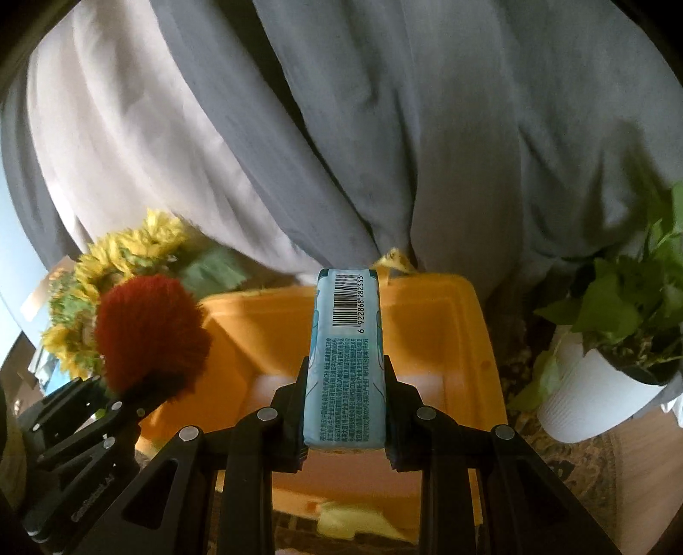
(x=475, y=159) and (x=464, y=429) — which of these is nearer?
(x=464, y=429)

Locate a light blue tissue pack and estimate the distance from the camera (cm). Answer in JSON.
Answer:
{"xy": [347, 355], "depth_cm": 8.6}

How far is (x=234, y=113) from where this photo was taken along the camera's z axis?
0.655ft

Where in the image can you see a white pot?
(599,385)

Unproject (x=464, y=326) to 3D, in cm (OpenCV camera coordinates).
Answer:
(9.3, 3.6, 18.2)

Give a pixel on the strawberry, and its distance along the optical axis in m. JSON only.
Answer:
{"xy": [149, 333], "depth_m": 0.107}

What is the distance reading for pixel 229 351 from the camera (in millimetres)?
299

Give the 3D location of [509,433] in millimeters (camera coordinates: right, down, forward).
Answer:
(52, 47, 59)

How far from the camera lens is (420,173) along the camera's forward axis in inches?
7.73

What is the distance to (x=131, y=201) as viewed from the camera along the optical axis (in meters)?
0.320

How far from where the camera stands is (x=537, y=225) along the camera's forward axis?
0.902ft

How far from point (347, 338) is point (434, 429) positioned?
0.043 metres

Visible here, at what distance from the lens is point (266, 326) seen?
276mm

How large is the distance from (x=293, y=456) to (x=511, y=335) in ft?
1.075

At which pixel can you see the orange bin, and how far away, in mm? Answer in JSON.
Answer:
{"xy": [453, 325], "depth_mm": 204}

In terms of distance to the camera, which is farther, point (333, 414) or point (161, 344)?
point (161, 344)

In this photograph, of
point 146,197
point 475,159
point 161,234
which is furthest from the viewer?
point 146,197

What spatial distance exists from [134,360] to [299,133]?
0.704 ft

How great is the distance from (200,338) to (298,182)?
172 millimetres

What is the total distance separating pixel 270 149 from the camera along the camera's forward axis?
21.7 centimetres

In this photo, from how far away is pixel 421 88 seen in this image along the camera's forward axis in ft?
0.462
